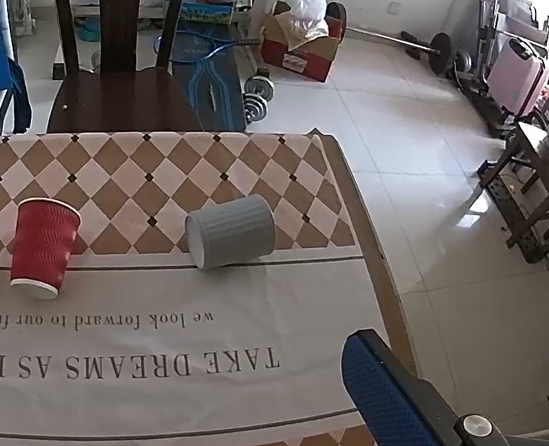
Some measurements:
Q: How far into the scene is the spot at [364, 165], counting from the camera? Roughly is fine.
A: 196 cm
Q: The spot at [110, 376] and the spot at [1, 321]: distance? Roughly is fine.
A: 16 cm
Q: What's the distance to the spot at [366, 295] from the camera position? Roughly is fine.
A: 65 cm
Q: Say the depth of the spot at [110, 376]. Roughly is fine.
A: 47 cm
Q: Estimate how far from the lens the spot at [1, 321] is. Roughly is fine.
A: 46 cm
